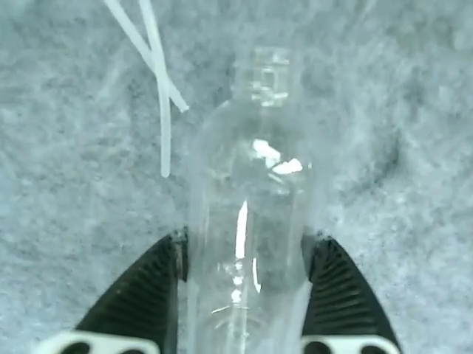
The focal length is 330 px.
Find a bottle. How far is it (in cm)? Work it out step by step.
Position in the image: (252, 173)
Edge pixels: (191, 198), (307, 204)
Size in the image = √((307 - 191)² + (204 - 198)²) = 116 px
Actual size ≈ 4.2 cm
Depth = focal length · actual size / size in the image = 330 · 4.2 / 116 = 11.9 cm
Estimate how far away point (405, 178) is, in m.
0.120
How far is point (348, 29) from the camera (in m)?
0.101
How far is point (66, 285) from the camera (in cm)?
14.6
